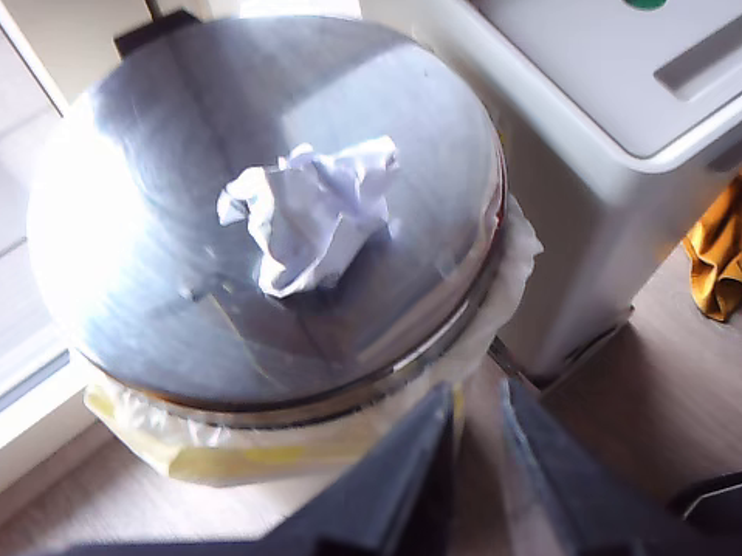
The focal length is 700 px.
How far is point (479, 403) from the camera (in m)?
1.05
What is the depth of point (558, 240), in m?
0.58
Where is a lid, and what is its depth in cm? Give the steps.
Pixel: (151, 287)
Edges: (30, 214), (498, 214)
Apparent span = 498 − 30 = 468 px
Actual span ≈ 28.2 cm
Depth = focal length × actual span / apparent span = 700 × 28.2 / 468 = 42.2 cm
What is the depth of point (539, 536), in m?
0.09
